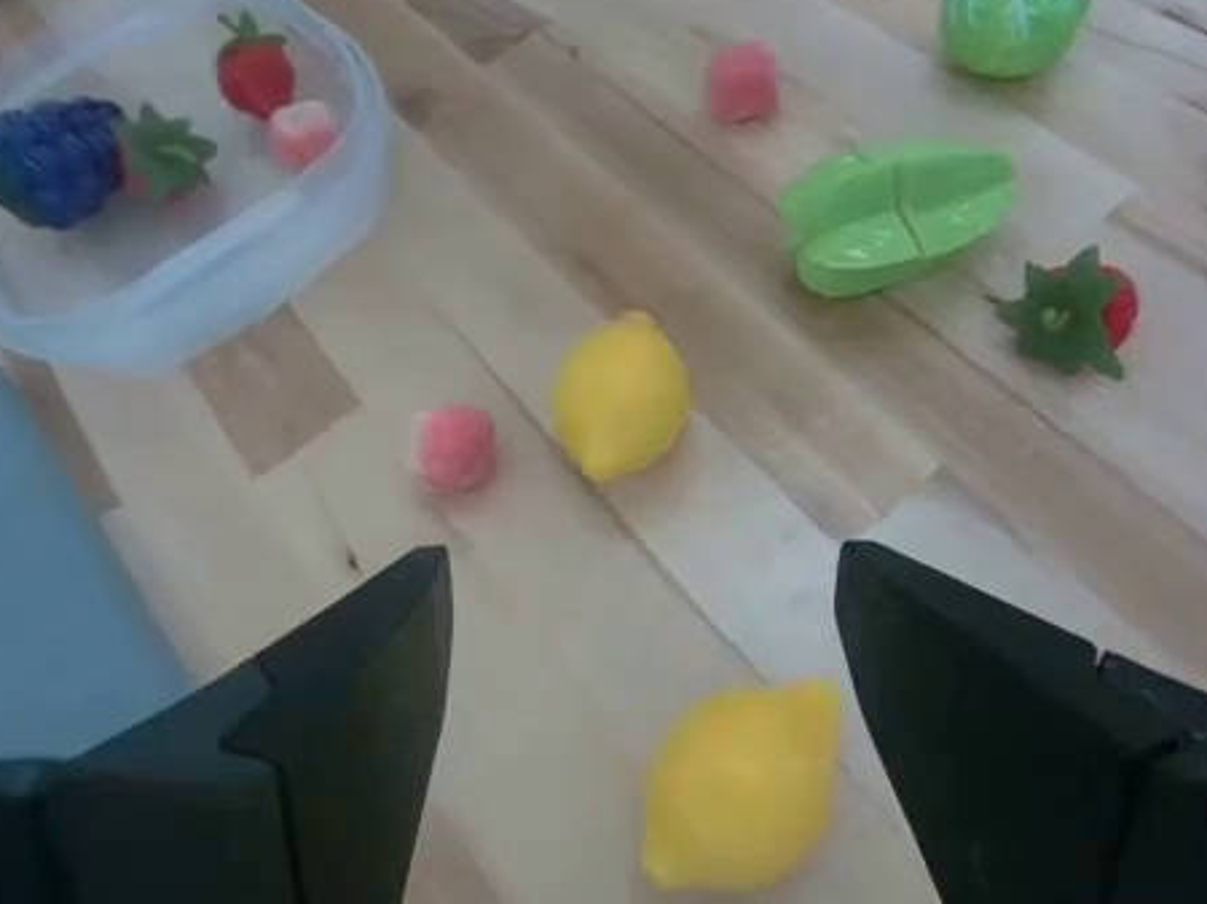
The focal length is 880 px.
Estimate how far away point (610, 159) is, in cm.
35.1
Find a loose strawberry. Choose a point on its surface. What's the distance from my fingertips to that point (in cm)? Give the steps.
Where the fingertips would meet: at (650, 574), depth ≈ 10.9 cm
Loose strawberry: at (1071, 307), depth ≈ 25.8 cm
Forward = object depth - fingertip depth = 25.8 - 10.9 = 14.9 cm
Right of the fingertips ≈ 14.0 cm
Down from the fingertips ≈ -5.4 cm
Total distance = √(forward² + right² + down²) = √(14.9² + 14.0² + (-5.4)²) = 21.1 cm
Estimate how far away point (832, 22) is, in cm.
36.9
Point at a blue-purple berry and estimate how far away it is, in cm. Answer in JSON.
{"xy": [54, 159], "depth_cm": 34.1}
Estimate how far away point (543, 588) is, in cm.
27.1
